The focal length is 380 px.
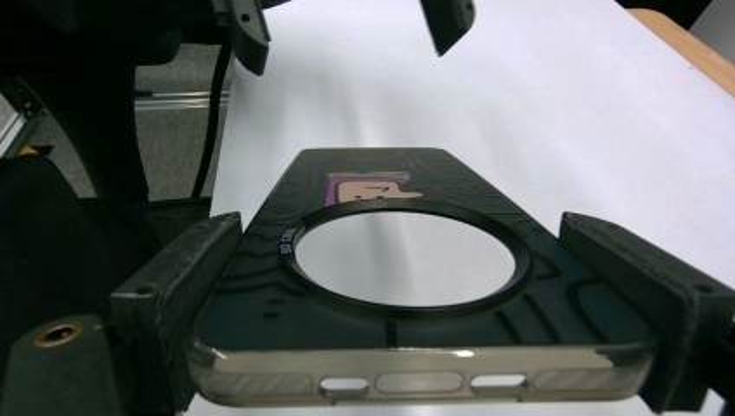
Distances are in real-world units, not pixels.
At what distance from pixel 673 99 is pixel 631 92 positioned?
0.041 metres

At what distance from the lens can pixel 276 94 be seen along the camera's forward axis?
0.338m

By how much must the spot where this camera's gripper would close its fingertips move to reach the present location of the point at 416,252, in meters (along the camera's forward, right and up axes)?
(0.132, 0.024, -0.022)

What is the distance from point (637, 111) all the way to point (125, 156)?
563 millimetres

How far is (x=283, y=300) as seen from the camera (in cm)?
7.1

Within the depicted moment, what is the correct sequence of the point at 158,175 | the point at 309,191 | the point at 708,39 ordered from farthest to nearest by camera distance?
the point at 708,39 > the point at 158,175 > the point at 309,191

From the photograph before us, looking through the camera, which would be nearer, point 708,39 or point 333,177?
point 333,177

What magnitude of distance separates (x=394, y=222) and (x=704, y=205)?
24.2 cm

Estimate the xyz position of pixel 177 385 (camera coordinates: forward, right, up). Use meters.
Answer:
(0.062, -0.031, -0.030)

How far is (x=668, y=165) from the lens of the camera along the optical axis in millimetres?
313

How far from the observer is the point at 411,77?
14.69 inches

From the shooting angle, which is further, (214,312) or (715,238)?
(715,238)

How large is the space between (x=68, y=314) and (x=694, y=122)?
52.4 centimetres

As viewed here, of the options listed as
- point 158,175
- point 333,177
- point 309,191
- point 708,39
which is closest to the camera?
point 309,191

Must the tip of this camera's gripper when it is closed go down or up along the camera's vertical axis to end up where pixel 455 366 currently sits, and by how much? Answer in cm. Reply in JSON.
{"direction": "down", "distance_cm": 1.9}

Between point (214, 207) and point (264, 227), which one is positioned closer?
point (264, 227)

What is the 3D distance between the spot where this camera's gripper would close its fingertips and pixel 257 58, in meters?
0.077

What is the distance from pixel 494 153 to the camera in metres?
0.310

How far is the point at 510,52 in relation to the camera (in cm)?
41.6

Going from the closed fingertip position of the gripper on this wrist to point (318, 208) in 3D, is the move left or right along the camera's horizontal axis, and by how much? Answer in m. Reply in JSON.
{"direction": "left", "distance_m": 0.023}

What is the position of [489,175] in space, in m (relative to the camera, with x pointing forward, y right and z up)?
(0.292, 0.095, 0.024)

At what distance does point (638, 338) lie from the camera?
0.202ft

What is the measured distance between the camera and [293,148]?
11.67 inches

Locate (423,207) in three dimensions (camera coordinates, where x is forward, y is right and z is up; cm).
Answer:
(12.5, 1.9, 0.0)

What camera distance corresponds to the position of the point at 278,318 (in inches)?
2.60

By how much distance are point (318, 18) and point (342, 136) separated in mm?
208

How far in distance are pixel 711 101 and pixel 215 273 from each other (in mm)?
502
